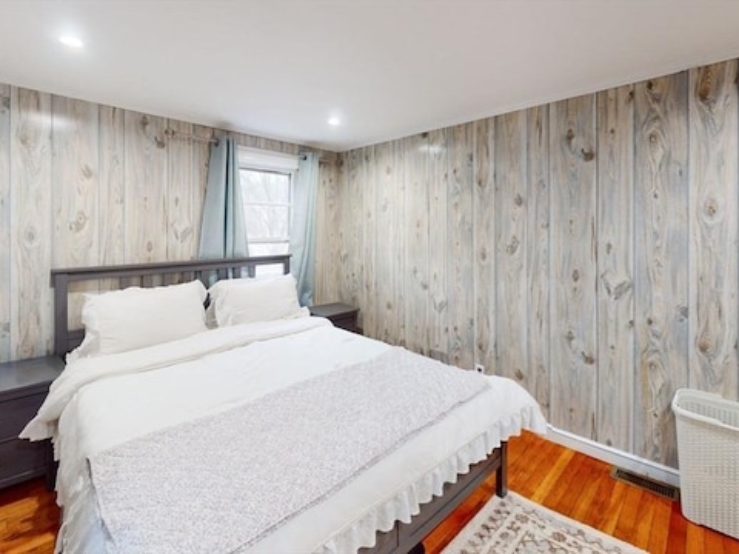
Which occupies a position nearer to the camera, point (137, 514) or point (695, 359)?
point (137, 514)

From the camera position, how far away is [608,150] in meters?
2.46

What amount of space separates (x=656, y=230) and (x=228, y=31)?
2.46 metres

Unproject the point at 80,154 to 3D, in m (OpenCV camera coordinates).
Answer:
(-1.89, -0.80, 2.70)

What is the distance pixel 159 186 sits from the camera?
3052mm

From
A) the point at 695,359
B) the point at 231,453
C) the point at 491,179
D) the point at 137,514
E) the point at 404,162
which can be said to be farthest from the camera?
the point at 404,162

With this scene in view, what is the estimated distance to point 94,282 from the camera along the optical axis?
2789 millimetres

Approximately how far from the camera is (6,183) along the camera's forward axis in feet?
8.02

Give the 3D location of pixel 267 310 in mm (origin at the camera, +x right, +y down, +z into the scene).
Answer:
(-783, 253, 3137)

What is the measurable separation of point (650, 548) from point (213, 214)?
133 inches

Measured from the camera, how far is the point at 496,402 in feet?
6.42

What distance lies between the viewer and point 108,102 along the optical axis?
2.74 m

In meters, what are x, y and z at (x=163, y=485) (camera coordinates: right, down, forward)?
(-0.61, 0.62, 1.22)

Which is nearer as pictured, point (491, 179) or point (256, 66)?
point (256, 66)

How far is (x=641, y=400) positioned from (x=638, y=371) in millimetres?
172

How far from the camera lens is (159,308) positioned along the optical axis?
263 centimetres

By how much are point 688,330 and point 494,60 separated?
179 cm

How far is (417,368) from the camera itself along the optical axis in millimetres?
2213

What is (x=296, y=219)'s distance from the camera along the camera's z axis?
3904mm

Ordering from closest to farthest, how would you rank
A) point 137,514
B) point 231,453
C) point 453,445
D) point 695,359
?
point 137,514 → point 231,453 → point 453,445 → point 695,359

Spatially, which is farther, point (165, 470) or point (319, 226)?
point (319, 226)

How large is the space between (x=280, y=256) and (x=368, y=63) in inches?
78.6

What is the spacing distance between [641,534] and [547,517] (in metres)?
0.41
